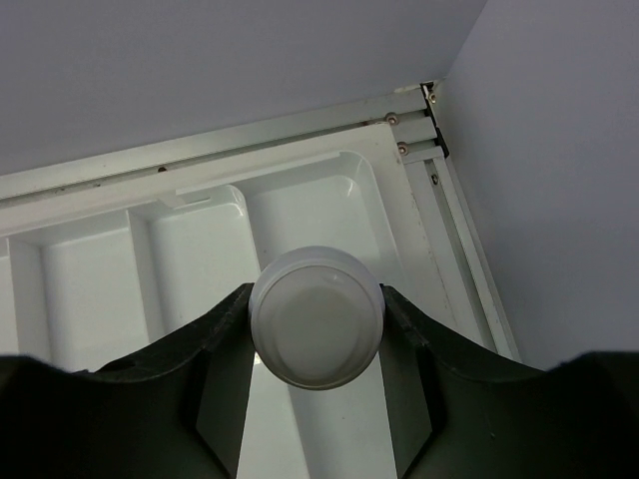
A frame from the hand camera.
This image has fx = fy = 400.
(1) Could you work out the distance between the white round cap located at (317, 329) and the white divided tray located at (90, 279)? Give it in millimetres.
Solution: ~240 mm
(2) Tell me how much more distant the white divided tray located at (90, 279) is than the point at (261, 285). Give it in millimetres.
Solution: ~169 mm
(3) Which is further into the scene, the white round cap located at (317, 329) or the point at (306, 65)?
Solution: the point at (306, 65)
(4) Tell me how far into the scene the point at (596, 295) sits, measured from the camera. Give it in millimetres.
Solution: ~235 mm
(5) Estimate, in the real 3D scene, the distance from the point at (424, 365) to the point at (355, 29). Give it in millimetres.
Solution: ~243 mm
(6) Tell me how far into the scene the point at (90, 331) sits, measured from the camera. Give it in millimetres.
Solution: ~276 mm
(7) Could you check which is nearer to the camera, the point at (424, 365) or the point at (371, 53)?
Solution: the point at (424, 365)
(8) I want to know how far the point at (355, 29) is from the camera. Give it in millimetres.
Solution: ~258 mm
